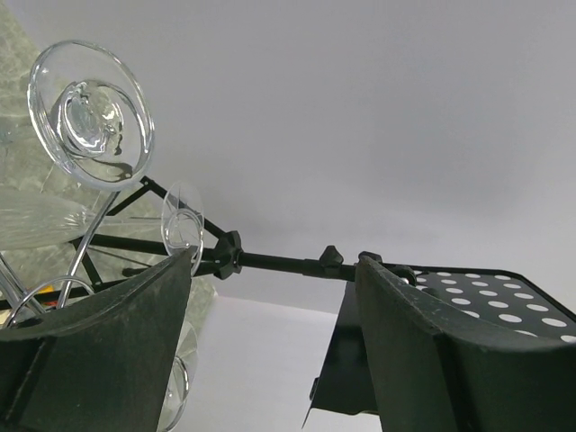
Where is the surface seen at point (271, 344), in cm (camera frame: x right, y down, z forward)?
(-4.4, 36.2, 101.1)

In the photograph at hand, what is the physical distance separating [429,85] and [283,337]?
0.796 metres

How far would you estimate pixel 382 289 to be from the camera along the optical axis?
0.345ft

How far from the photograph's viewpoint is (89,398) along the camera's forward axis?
2.92 inches

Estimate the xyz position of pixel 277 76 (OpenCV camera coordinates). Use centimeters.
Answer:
(-1.2, -18.8, 46.7)

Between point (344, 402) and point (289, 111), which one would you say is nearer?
point (344, 402)

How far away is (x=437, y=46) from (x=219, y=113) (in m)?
0.312

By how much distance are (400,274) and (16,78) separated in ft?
1.803

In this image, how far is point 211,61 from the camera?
1.525ft

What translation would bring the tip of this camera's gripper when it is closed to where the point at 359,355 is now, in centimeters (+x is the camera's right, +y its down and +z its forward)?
(7.2, 10.6, 16.8)

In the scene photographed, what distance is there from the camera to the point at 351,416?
25.0cm

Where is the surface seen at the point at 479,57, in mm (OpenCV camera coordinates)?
(220, -184, 398)

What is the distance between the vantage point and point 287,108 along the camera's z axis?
0.507m

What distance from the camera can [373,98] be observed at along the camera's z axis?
0.468 meters

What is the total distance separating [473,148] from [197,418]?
0.906 metres

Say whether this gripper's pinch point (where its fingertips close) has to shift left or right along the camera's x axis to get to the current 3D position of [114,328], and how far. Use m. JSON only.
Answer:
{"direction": "left", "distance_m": 0.035}

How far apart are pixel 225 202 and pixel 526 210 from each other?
0.537 m

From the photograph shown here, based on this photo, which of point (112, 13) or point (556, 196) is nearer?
point (112, 13)

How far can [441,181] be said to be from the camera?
1.837 ft

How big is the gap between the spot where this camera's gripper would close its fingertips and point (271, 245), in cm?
66.6

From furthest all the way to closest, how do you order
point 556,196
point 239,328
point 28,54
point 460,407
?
point 239,328 > point 556,196 > point 28,54 > point 460,407

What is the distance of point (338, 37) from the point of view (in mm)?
408

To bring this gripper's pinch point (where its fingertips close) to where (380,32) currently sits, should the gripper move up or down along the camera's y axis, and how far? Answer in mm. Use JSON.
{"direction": "up", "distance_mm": 228}

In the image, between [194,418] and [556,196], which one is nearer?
[556,196]

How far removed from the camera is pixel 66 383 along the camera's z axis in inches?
2.61

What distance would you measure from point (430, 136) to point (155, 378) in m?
0.491

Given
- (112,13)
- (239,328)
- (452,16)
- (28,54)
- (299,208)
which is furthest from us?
(239,328)
